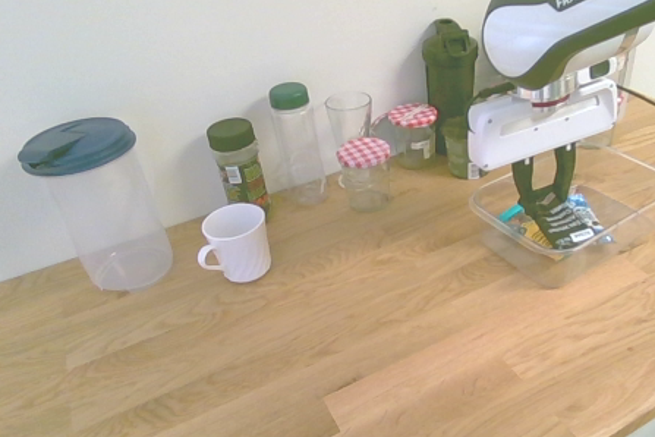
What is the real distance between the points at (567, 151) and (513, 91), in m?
0.122
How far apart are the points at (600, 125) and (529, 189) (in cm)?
11.8
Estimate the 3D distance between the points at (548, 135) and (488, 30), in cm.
21.0
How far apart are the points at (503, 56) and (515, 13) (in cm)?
3.9
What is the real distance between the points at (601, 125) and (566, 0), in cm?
29.7
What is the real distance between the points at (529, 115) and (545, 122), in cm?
2.5
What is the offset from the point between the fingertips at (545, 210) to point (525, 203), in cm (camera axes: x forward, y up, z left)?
-1.9, 0.9, 3.2
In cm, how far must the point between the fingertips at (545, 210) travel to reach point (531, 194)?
5.0
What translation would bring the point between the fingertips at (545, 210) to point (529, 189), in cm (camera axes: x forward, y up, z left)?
-4.1, 2.5, 3.1
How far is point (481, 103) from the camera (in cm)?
66.6
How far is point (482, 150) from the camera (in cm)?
67.9
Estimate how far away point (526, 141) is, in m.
0.697
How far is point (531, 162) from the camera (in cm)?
72.3
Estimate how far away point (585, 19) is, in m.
0.456
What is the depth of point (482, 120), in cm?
66.2
